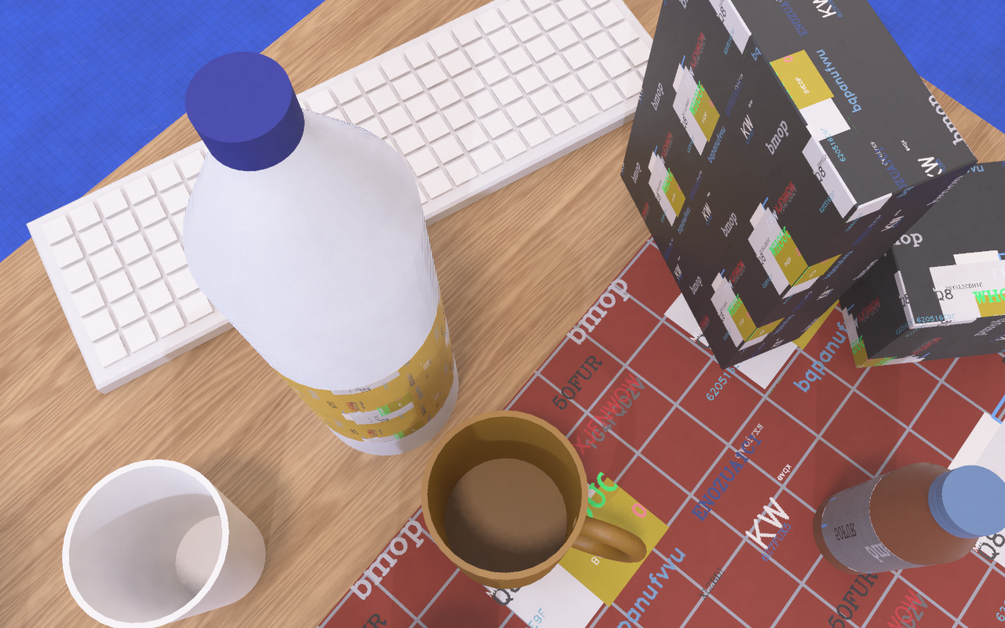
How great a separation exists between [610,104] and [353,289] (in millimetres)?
340

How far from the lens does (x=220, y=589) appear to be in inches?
16.21

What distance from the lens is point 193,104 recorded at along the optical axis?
0.239m

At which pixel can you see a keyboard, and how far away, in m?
(414,95), 0.585 m

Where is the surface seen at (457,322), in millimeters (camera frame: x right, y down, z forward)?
(-29, 5, 546)

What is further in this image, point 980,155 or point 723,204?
point 980,155

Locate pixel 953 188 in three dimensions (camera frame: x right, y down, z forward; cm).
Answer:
(25.6, -7.1, 48.3)

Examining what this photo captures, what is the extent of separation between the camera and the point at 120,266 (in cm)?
54.3

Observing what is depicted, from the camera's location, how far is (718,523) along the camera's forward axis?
0.501m

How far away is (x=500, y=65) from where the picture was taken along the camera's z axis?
59.2cm

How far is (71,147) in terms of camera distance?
146.4 cm

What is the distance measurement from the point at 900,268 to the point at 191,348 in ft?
1.388

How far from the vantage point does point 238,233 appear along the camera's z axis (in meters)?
0.272

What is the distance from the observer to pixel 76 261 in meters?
0.545

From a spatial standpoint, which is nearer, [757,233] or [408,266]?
[408,266]

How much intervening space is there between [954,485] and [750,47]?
0.207 metres

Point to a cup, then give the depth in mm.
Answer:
[158, 547], 475 mm

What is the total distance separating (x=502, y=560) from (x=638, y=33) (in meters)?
0.372

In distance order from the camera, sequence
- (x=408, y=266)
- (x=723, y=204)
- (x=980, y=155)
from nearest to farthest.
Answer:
1. (x=408, y=266)
2. (x=723, y=204)
3. (x=980, y=155)
